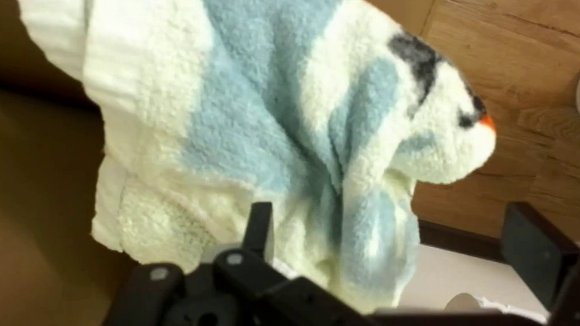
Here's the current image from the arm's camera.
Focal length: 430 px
Question: Where along the depth axis is point (550, 148), counting from the camera? Give it in cm.
Answer: 96.0

Question: Where along the depth axis is point (486, 84), counting from the camera? Give it in cm.
Answer: 89.8

Question: Where along the depth axis is point (555, 148), counting from the camera? Give it in cm.
Answer: 96.1

Question: Where along the depth axis is point (20, 200), counting from the camera? Give it in cm.
Answer: 31.6

Question: Where along the depth axis is point (577, 207), counting from the camera? Give it in cm.
Answer: 102.1

